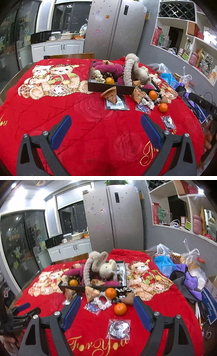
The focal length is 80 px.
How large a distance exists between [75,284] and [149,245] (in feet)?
4.041

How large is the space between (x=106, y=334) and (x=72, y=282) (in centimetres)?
25.5

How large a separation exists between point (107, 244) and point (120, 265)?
967 millimetres

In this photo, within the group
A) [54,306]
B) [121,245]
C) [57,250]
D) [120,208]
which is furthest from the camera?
[57,250]

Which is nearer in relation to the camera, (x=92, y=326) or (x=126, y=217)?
(x=92, y=326)

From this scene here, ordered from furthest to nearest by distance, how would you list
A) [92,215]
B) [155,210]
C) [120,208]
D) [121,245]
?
[121,245] > [92,215] > [120,208] > [155,210]

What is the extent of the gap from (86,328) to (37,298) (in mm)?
337

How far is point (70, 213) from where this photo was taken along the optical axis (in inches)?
66.64

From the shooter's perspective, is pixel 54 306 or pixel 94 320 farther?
pixel 54 306

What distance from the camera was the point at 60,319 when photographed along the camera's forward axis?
6.5 cm

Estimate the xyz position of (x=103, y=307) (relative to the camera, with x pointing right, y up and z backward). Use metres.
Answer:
(-0.010, -0.110, -0.259)

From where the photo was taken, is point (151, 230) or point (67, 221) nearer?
point (151, 230)

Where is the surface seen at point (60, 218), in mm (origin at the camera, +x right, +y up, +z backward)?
(-1342, 1605, -1747)

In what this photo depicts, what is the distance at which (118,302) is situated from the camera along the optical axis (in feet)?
0.913

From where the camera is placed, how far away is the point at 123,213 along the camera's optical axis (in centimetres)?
100.7

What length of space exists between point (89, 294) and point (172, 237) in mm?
854

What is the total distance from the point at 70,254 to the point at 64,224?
1.011 m

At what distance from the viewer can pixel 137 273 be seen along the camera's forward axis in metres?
0.403

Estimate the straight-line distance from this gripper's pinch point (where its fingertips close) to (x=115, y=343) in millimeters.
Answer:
147

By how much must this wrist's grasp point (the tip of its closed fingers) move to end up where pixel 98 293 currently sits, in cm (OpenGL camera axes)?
(-3.2, -3.5, -16.0)

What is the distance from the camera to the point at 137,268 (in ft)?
1.371

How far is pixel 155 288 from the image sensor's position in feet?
0.957

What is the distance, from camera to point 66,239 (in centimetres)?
178.2

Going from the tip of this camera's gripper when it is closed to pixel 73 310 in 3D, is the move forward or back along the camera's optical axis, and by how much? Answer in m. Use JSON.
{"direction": "back", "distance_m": 0.044}

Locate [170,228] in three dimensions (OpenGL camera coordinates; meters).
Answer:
(0.618, 0.434, -0.543)

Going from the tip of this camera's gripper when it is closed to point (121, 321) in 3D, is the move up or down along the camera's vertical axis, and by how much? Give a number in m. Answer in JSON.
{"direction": "down", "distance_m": 0.102}

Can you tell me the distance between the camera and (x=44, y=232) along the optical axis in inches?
66.91
